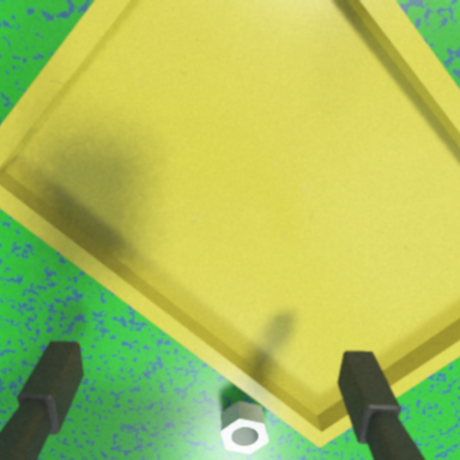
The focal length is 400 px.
> lateral delta fingertips to the nut
Something like 1.3 centimetres to the right.
> For the tool to point directly at the nut, does it move up or down in the camera picture?
The answer is down.
> How far is the tray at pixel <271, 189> laterally from where the fingertips are?
About 2.0 centimetres to the right, I think.
> How much up or down, in tool terms, separates the jaws' aim from the tray?
Roughly 3.5 centimetres up.
> Along the approach direction, how far is the nut past the fingertips?
Around 4.4 centimetres forward.
> Point <114, 103>: how do the jaws need to move on all three axes to get there?
Head 3.1 centimetres to the left, 6.4 centimetres up and 4.6 centimetres forward.
> Along the tool's pointing axis, how far past the tip is the tray?
4.6 centimetres more.
